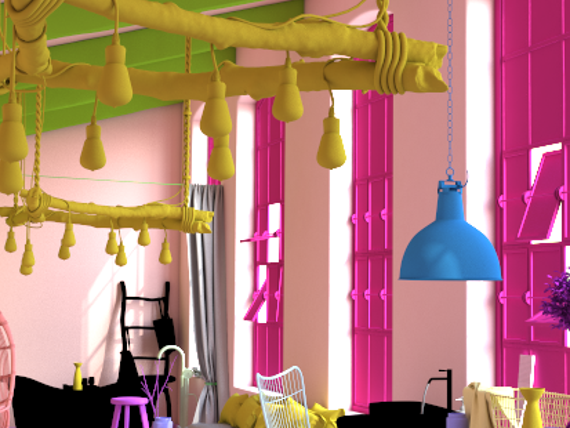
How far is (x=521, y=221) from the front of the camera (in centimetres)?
716

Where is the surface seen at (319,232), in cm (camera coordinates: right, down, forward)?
(28, 15, 988)

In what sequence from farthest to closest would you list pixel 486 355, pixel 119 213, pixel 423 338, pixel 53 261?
pixel 53 261, pixel 119 213, pixel 423 338, pixel 486 355

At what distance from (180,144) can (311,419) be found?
584 centimetres

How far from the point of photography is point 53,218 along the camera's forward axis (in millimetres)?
10091

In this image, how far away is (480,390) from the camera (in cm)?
635

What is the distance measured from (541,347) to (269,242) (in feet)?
18.0

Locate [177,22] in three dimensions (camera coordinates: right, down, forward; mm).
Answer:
(-322, -571, 3647)

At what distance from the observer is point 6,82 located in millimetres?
4699

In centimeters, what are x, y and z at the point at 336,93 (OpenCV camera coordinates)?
(41, -96, 977)

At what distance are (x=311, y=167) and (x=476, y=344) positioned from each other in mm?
3044

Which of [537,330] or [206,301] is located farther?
[206,301]

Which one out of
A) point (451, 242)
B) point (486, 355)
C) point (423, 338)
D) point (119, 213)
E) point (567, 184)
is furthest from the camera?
point (119, 213)

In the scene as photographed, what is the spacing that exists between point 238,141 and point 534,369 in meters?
5.68

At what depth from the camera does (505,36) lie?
7533 mm

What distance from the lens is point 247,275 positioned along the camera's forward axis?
12.2m

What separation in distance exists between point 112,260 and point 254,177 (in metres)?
2.58

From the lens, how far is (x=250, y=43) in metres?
3.83

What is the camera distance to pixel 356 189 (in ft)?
31.9

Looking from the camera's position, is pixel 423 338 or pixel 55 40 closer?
pixel 423 338

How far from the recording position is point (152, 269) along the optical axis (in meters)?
14.1

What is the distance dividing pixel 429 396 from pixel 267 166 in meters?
4.51
